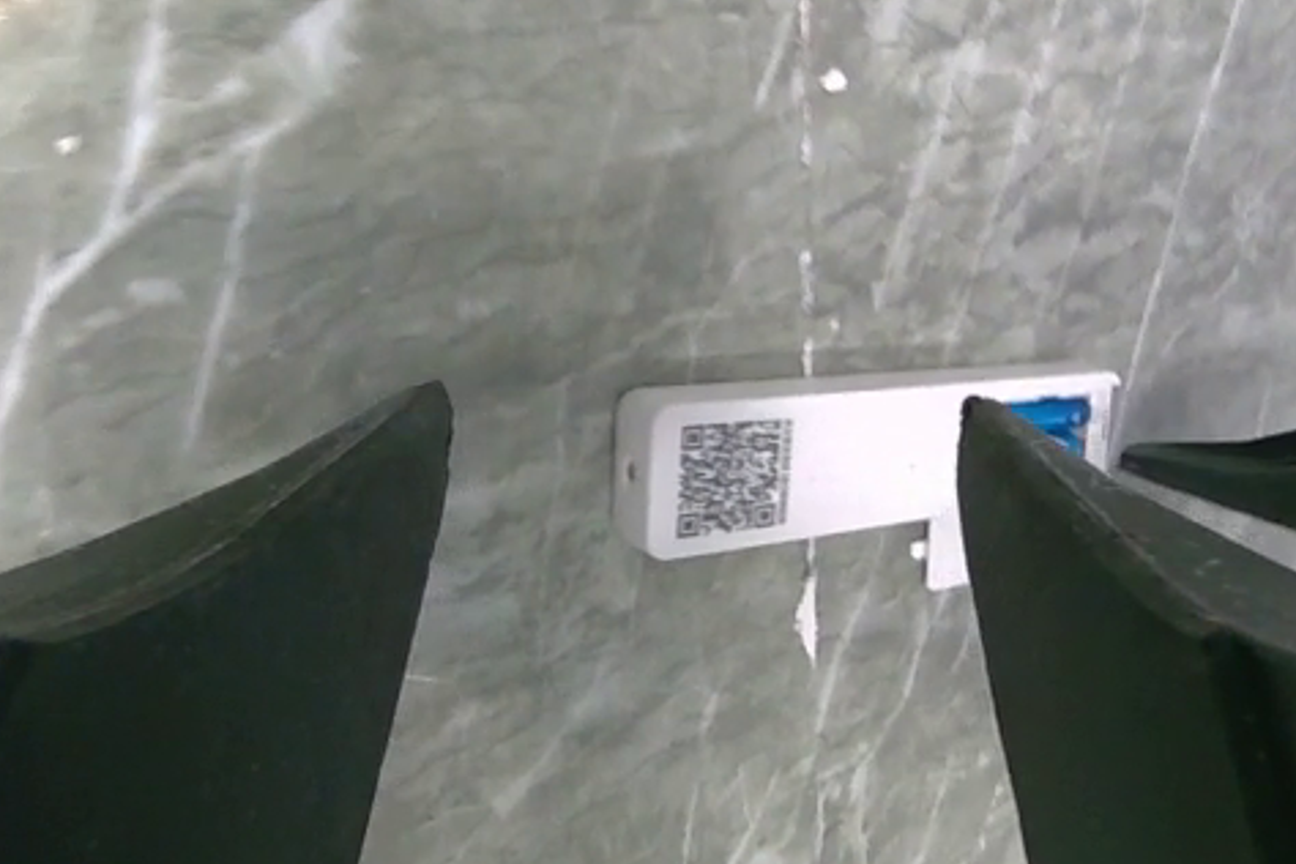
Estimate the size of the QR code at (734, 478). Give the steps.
Real size ≈ 2.5 cm
Edges: (734, 422), (734, 531)
Apparent size = 531 − 422 = 109 px
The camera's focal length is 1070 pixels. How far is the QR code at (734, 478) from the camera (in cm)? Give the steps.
Depth = focal length × real size / apparent size = 1070 × 2.5 / 109 = 24.5 cm
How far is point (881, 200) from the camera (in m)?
0.279
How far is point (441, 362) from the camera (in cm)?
22.5
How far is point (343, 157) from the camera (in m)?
0.209
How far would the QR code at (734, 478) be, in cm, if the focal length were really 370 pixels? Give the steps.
Depth = focal length × real size / apparent size = 370 × 2.5 / 109 = 8.5 cm
